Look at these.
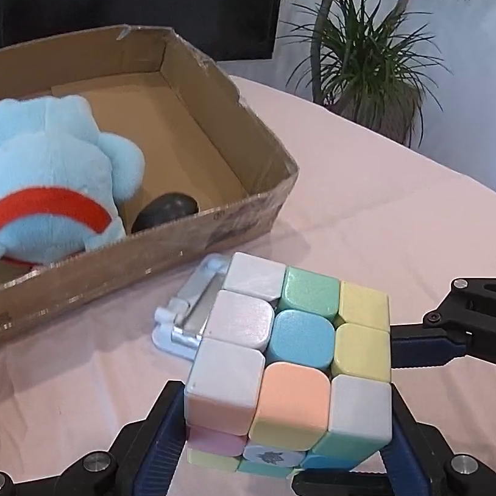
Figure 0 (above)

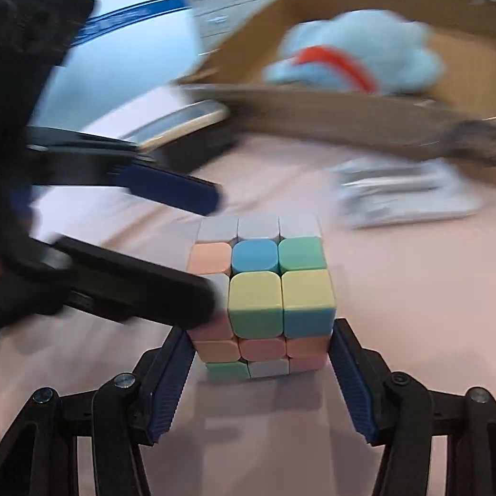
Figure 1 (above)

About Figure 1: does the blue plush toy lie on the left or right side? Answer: right
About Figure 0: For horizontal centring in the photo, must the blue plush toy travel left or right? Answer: right
